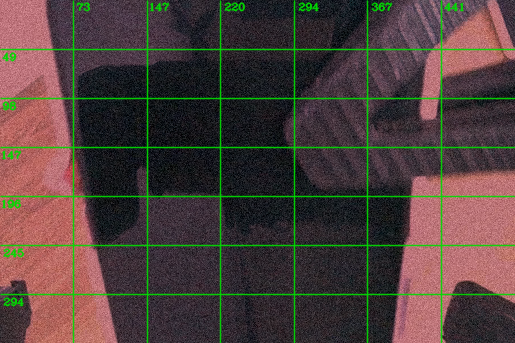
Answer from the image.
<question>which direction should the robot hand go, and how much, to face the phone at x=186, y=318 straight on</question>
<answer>1.1 cm left and 0.8 cm down</answer>
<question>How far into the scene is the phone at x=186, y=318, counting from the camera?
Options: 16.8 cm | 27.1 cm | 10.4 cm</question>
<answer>10.4 cm</answer>
